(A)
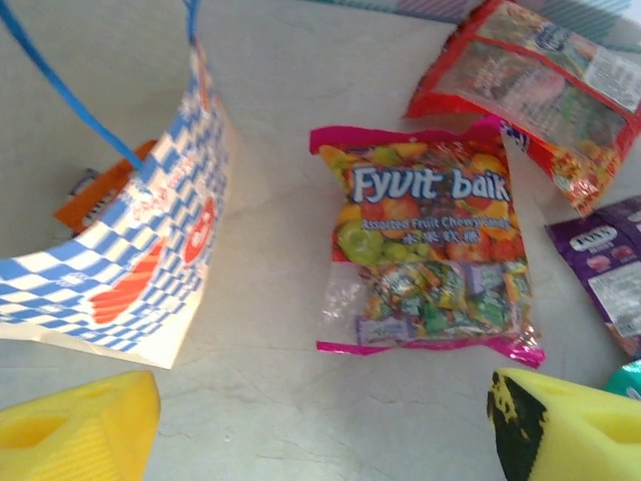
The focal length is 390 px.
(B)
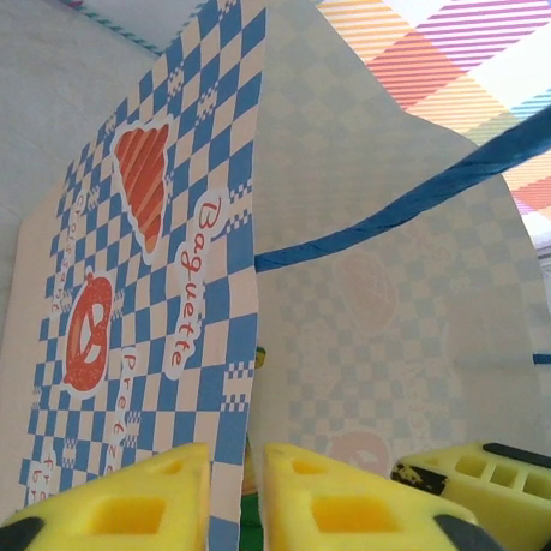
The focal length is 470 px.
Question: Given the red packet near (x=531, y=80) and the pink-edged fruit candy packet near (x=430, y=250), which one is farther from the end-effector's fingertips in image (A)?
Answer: red packet

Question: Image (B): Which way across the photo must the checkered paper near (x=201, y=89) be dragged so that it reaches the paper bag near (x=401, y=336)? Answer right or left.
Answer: right

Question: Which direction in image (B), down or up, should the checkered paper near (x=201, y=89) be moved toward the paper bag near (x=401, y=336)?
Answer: down

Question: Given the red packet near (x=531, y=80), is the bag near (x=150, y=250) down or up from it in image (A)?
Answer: down

